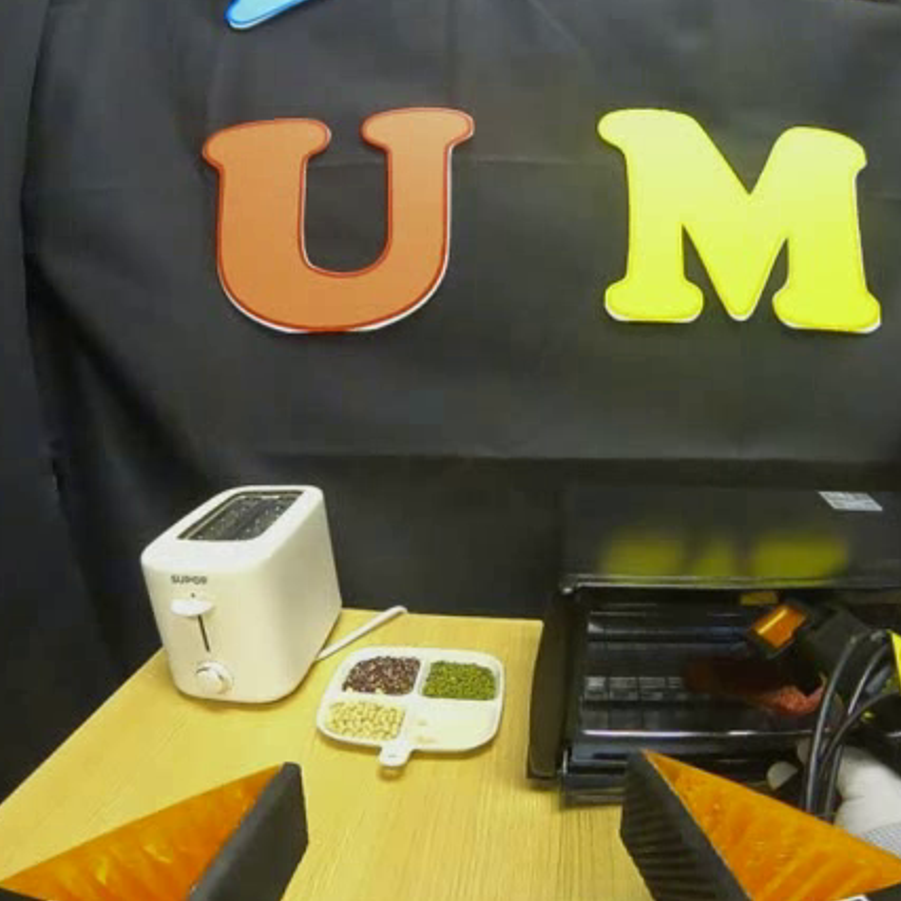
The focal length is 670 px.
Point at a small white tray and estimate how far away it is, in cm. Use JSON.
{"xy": [444, 724], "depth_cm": 49.2}
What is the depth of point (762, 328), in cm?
67.4
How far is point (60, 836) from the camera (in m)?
0.344
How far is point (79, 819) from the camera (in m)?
0.364
